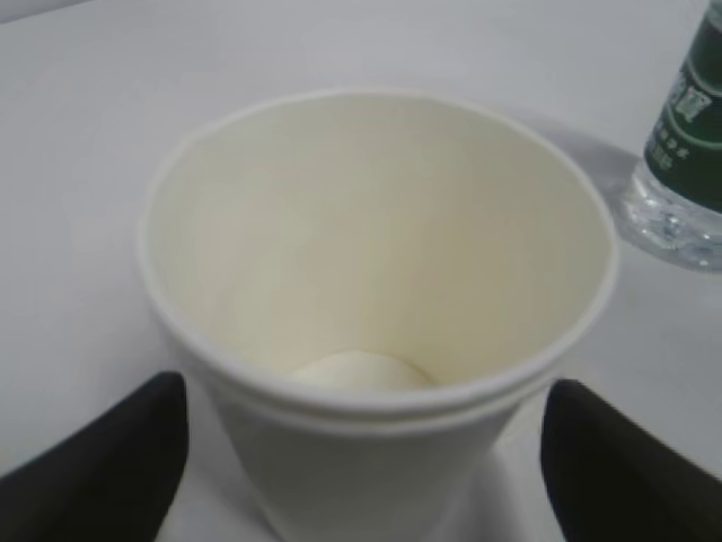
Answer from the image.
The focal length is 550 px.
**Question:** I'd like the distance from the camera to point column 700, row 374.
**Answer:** 0.167 metres.

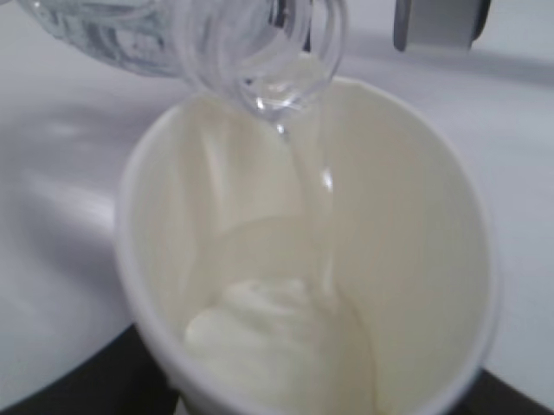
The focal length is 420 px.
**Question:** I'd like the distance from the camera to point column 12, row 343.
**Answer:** 0.151 metres.

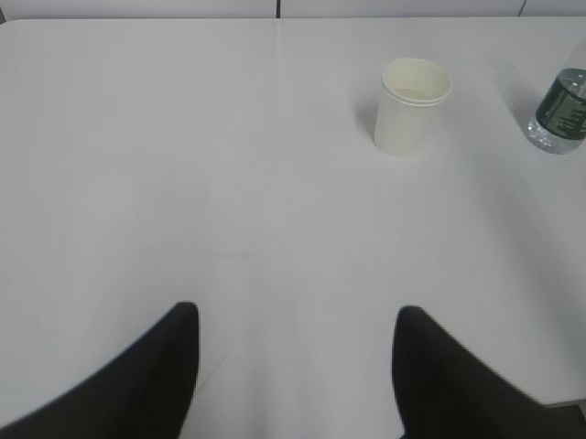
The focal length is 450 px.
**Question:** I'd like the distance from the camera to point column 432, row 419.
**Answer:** 0.090 metres.

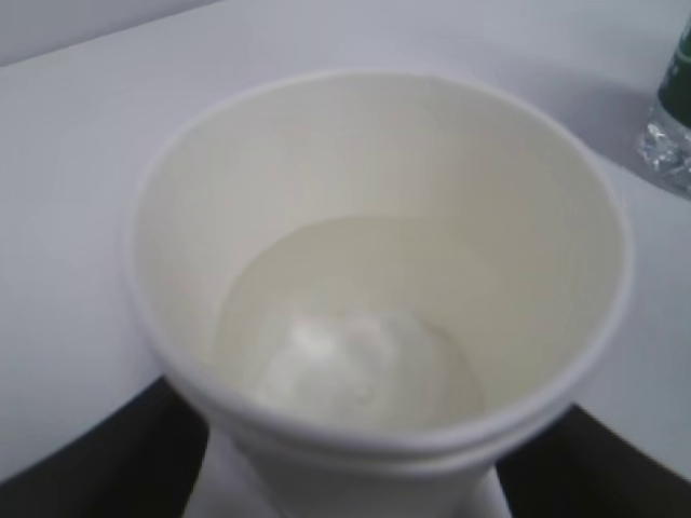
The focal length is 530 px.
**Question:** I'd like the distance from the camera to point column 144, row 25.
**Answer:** 0.323 metres.

